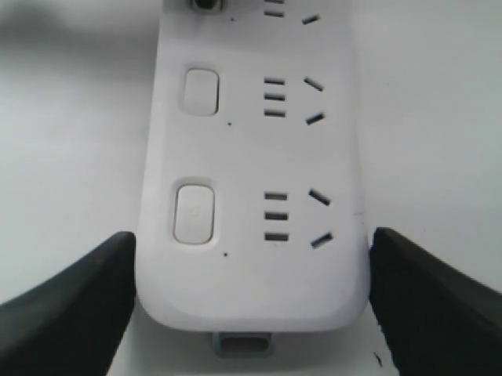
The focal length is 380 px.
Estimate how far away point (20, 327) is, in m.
0.066
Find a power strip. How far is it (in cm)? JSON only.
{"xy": [253, 244], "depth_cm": 11.5}
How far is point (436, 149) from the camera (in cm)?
17.2
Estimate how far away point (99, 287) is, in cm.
9.3
